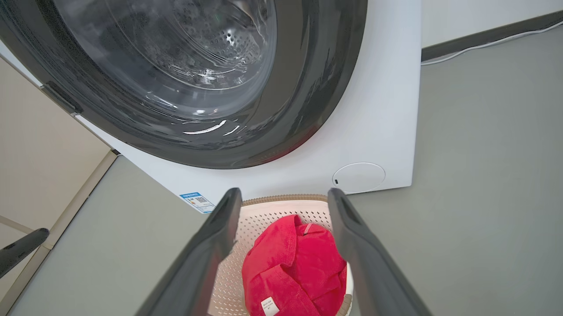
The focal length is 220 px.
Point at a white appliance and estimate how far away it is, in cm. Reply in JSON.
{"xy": [354, 157], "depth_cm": 41.6}
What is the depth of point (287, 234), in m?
0.39
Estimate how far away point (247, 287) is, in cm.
38.2
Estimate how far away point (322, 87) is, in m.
0.27
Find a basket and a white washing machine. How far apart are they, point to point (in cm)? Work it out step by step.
Basket: at (262, 210), depth ≈ 42.7 cm
White washing machine: at (249, 95), depth ≈ 30.6 cm
Difference across the image ≈ 19.4 cm
Depth difference = 42.7 − 30.6 = 12.1 cm
Distance = √(difference across the image² + depth difference²) = √(19.4² + 12.1²) = 22.9 cm
